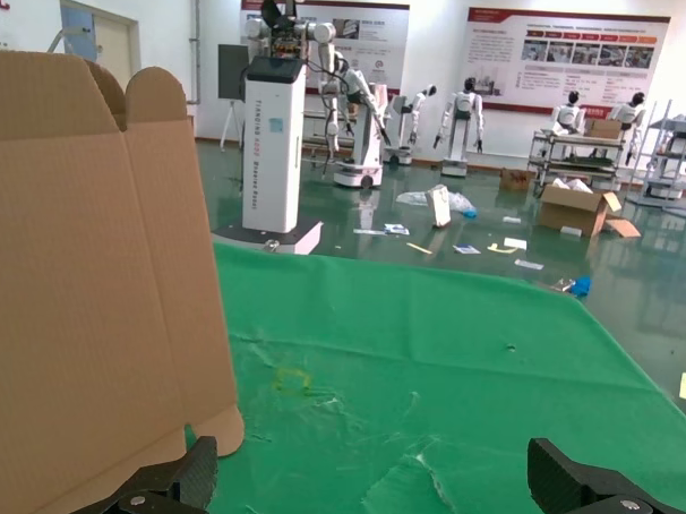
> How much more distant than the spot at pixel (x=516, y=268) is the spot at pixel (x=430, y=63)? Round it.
2.8 meters behind.
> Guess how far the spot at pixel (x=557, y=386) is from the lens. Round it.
Around 0.5 meters.
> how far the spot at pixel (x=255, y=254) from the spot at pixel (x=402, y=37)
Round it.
5.6 meters or so.
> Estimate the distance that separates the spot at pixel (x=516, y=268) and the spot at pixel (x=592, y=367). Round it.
Around 2.4 meters, point to point.
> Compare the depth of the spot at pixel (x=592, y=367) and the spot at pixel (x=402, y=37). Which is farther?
The spot at pixel (x=402, y=37), by depth.
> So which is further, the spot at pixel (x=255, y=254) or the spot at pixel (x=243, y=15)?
I'd go with the spot at pixel (x=243, y=15).
